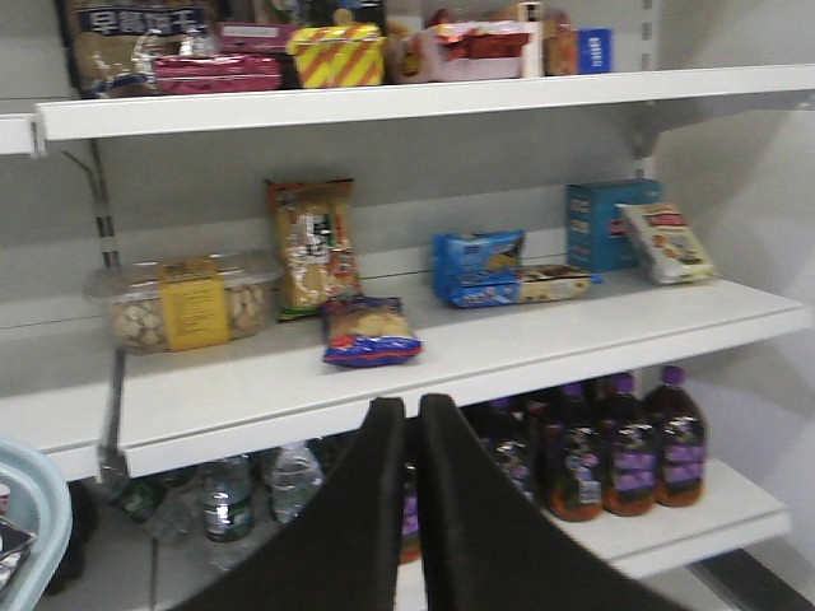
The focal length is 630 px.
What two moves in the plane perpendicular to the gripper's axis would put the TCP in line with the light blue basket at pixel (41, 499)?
0.194 m to the left; 0.161 m down
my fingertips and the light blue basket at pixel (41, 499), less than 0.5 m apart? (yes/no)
yes
